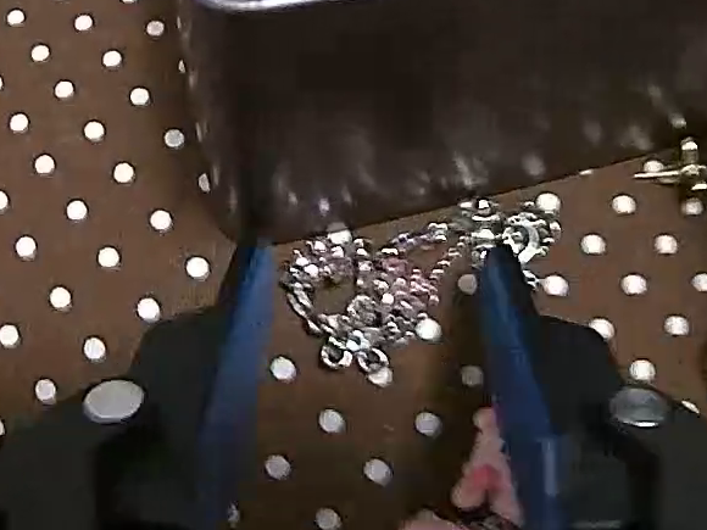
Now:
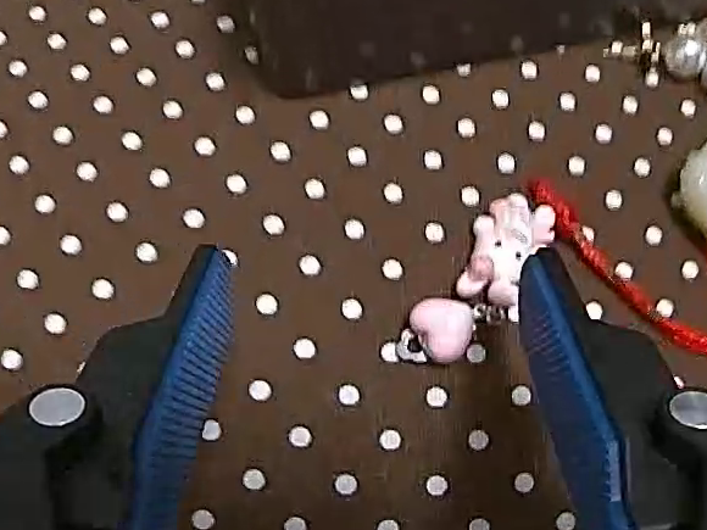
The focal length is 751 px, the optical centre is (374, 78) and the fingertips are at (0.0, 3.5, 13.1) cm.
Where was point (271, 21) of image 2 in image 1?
[226, 156]
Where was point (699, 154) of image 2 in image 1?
out of view
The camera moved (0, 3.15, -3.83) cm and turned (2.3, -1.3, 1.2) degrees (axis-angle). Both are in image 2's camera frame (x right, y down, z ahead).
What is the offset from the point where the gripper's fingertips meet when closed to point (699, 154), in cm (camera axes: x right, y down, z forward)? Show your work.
Match in image 1: out of view, so can't triangulate
Depth ≈ 15.8 cm
Right of the camera ≈ 7.3 cm
Down from the camera ≈ 1.7 cm
Offset = (right, down, depth) - fingertips = (7.3, 1.7, 15.8) - (0.0, 3.5, 13.1) = (7.3, -1.8, 2.7) cm
Between the fingers? no
